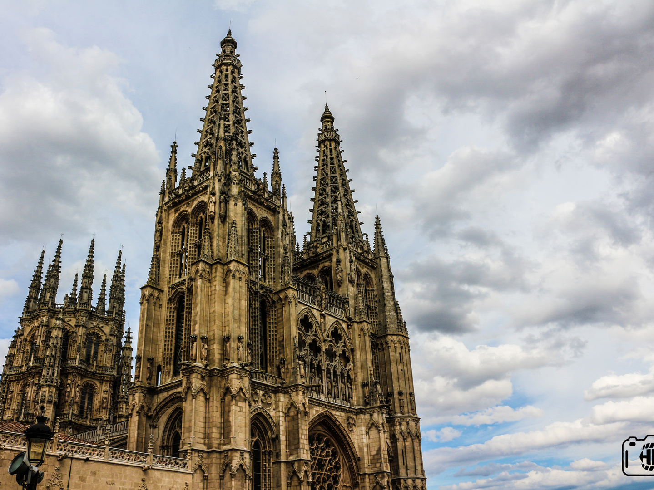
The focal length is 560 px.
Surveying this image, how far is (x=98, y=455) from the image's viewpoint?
23.6 metres

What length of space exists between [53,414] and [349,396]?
3111 centimetres

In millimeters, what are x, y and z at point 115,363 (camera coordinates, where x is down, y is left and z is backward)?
(12934, 23168, -60862)

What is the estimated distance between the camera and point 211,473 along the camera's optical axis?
2833 centimetres

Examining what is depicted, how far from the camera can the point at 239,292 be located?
109 feet

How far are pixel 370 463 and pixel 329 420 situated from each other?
170 inches

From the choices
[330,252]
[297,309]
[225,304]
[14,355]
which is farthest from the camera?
[14,355]

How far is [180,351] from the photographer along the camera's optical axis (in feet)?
115

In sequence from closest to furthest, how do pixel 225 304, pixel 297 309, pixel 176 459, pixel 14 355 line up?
pixel 176 459, pixel 225 304, pixel 297 309, pixel 14 355

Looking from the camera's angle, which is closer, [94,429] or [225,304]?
[225,304]

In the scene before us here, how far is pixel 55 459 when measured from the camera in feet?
71.7

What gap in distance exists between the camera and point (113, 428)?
38564mm

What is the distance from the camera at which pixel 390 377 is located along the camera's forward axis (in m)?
44.8

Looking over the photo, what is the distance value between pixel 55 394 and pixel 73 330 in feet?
24.7

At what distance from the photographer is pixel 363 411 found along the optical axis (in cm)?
3986

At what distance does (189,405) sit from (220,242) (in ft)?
33.6

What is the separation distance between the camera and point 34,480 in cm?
1079

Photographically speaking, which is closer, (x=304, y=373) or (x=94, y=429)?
(x=304, y=373)

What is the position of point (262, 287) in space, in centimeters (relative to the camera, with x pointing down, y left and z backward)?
(288, 440, -3796)

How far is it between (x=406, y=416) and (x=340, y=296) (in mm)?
10428

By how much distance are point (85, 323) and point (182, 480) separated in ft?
123

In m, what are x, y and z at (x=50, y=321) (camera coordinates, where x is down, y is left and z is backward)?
(8.01, 28.75, -57.80)

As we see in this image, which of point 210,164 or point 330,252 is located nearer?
point 210,164
